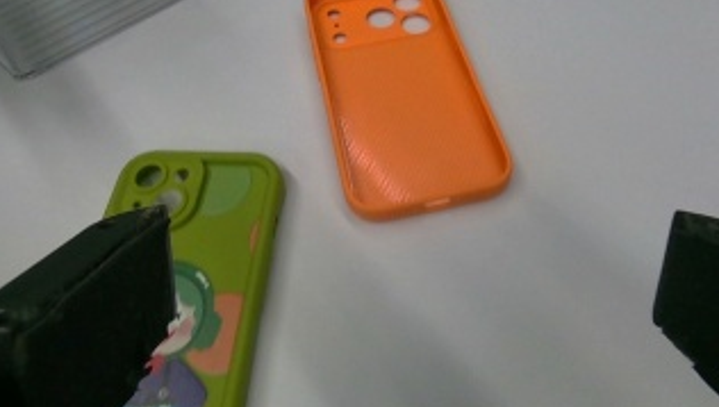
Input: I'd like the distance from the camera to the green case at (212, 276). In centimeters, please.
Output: 19.9 cm.
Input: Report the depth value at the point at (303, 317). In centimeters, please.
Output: 19.9 cm.
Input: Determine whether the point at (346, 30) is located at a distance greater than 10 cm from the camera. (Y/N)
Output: Y.
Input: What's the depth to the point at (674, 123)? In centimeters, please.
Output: 22.8 cm.
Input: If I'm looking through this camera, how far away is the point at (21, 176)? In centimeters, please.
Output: 24.8 cm.
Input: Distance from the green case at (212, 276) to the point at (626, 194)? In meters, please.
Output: 0.178 m.
